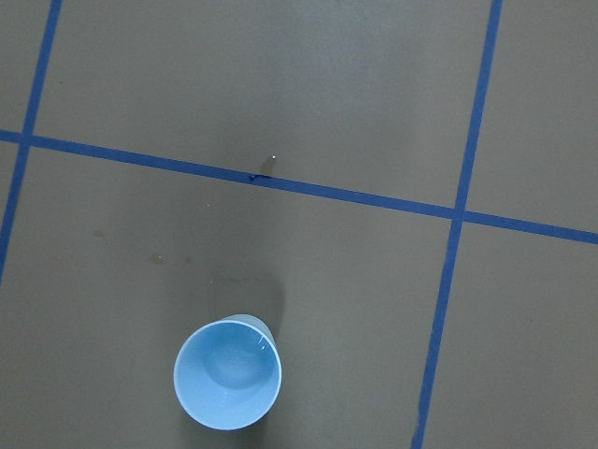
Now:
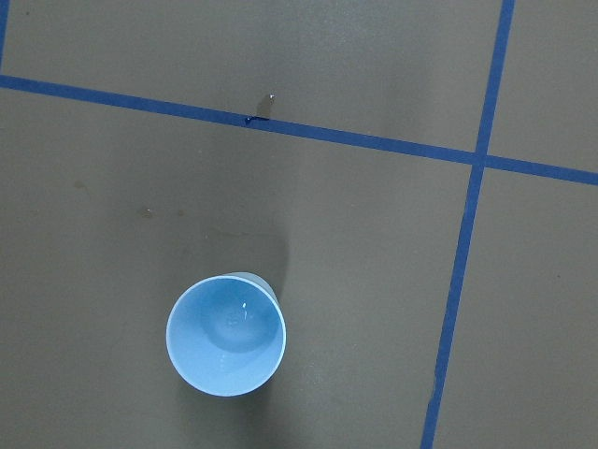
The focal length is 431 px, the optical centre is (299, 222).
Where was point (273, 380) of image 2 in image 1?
[269, 415]
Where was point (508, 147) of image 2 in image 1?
[484, 204]
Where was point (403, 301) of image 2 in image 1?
[389, 343]
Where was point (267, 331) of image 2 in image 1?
[265, 369]
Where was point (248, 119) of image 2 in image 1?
[252, 177]
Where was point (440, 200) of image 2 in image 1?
[423, 251]
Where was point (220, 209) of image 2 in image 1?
[225, 256]
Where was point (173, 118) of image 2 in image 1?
[184, 174]
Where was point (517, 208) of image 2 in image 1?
[492, 259]
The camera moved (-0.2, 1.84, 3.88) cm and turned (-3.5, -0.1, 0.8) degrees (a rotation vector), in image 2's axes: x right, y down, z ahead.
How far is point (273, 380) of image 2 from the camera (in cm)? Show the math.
In image 1: (269, 415)
Lens distortion: small
Without the rotation = (269, 415) rotated by (3.5, 0.1, -0.8) degrees = (273, 385)
Shift in y = 385 - 380 = 5 px, too small to triangulate
Depth ≈ 35.9 cm
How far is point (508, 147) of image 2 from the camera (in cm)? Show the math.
In image 1: (484, 204)
Lens distortion: small
Without the rotation = (484, 204) rotated by (3.5, 0.1, -0.8) degrees = (485, 175)
Shift in y = 175 - 147 = 28 px
Pixels from centre = 175 - 222 = -47 px
Depth = (focal length * move down - pixels from centre * move ahead) / shift = (431 * 1.84 - (-47) * 3.88) / 28 = (793.04 - (-182.36)) / 28 = 975.4 / 28 = 34.8 cm
